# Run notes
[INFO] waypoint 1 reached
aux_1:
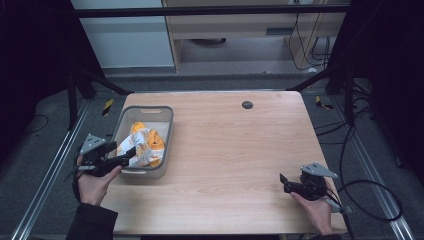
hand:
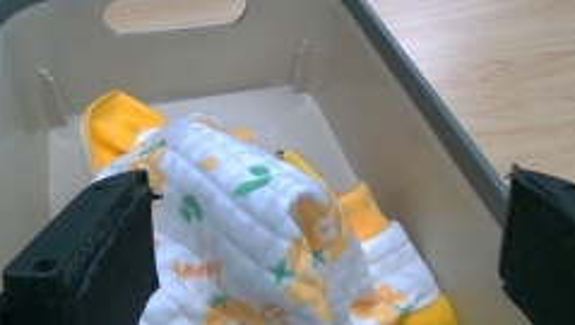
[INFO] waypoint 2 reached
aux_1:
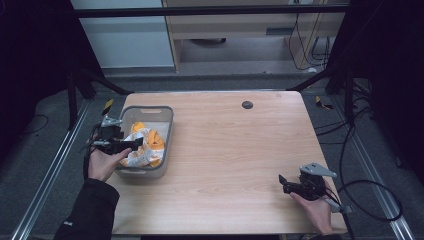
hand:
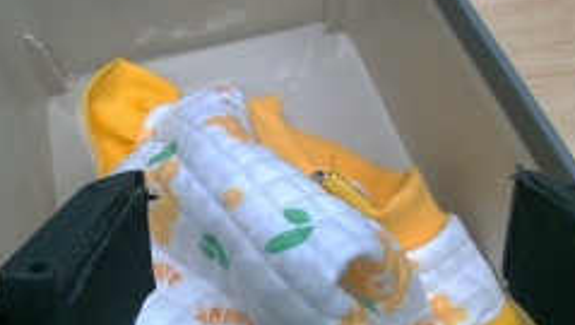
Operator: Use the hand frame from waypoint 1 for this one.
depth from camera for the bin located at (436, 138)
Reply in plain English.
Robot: The z-distance from the camera to the bin located at (436, 138) is 24 cm.
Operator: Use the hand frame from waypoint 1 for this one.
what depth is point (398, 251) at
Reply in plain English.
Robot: The estimated depth of point (398, 251) from the camera is 25 cm.
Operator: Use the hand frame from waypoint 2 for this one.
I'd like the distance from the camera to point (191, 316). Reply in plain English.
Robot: The distance from the camera to point (191, 316) is 17 cm.
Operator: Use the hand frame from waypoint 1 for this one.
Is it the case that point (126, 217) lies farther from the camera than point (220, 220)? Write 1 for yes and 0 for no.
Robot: 0
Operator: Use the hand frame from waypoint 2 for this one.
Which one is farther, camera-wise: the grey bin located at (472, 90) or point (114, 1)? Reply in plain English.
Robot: Given the grey bin located at (472, 90) and point (114, 1), the farther one from the lens is point (114, 1).
